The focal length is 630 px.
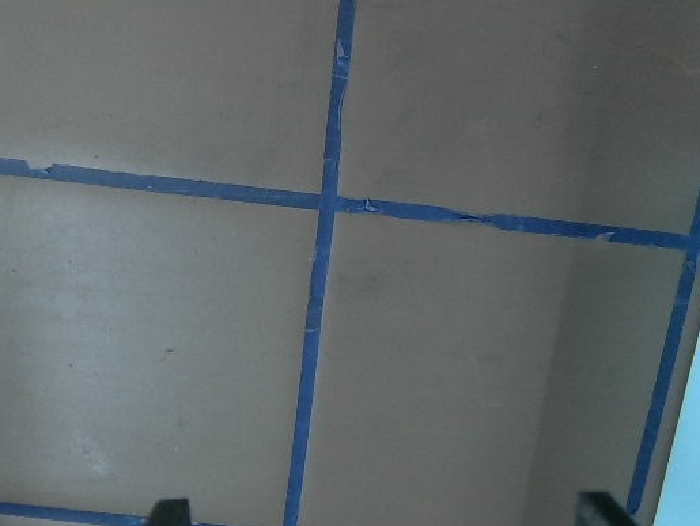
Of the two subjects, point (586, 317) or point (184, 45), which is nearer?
point (184, 45)

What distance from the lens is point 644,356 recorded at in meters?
0.42

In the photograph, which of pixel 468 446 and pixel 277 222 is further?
pixel 468 446

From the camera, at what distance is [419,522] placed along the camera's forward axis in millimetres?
441

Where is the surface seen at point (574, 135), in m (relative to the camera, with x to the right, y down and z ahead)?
(0.140, -0.080, 0.396)

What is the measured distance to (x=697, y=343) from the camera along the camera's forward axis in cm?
41.5

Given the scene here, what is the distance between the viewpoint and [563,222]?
15.98 inches

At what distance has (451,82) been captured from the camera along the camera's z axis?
1.278 feet

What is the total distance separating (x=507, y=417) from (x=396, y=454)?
80 millimetres

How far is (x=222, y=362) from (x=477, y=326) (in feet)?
0.56

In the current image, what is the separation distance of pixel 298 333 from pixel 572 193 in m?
0.20

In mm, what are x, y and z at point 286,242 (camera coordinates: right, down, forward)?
(-41, -13, 405)

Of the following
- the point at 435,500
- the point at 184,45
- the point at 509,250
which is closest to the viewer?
the point at 184,45

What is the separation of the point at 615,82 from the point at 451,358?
0.659 ft

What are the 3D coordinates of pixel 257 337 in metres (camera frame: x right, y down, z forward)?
(-0.062, 0.050, 0.416)

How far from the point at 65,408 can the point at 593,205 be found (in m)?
0.38

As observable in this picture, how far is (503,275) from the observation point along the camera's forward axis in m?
0.41

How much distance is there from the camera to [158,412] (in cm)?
42.4

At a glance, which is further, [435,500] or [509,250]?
[435,500]

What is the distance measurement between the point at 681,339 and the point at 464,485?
176mm

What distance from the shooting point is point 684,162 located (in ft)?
1.31

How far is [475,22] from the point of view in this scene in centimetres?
38.4

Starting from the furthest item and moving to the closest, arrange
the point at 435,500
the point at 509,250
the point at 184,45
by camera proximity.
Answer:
the point at 435,500, the point at 509,250, the point at 184,45
